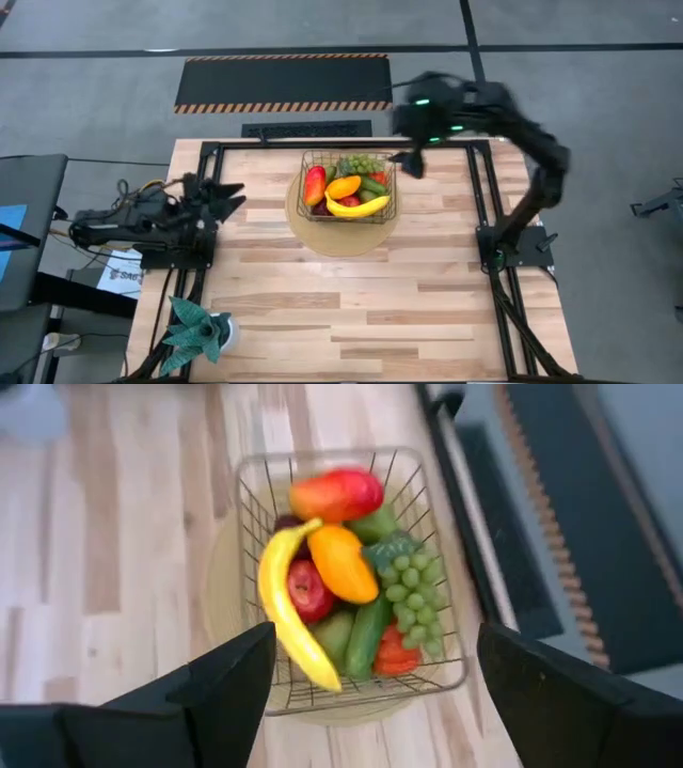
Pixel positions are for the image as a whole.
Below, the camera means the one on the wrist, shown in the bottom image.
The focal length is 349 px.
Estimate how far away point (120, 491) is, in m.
0.493
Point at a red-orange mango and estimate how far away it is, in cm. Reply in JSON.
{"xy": [336, 494], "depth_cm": 38.9}
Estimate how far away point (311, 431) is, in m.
0.557
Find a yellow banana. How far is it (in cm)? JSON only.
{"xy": [280, 609], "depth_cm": 35.9}
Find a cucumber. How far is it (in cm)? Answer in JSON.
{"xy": [368, 635], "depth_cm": 36.6}
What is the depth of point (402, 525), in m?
0.522
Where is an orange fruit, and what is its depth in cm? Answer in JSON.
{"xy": [342, 564], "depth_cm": 36.1}
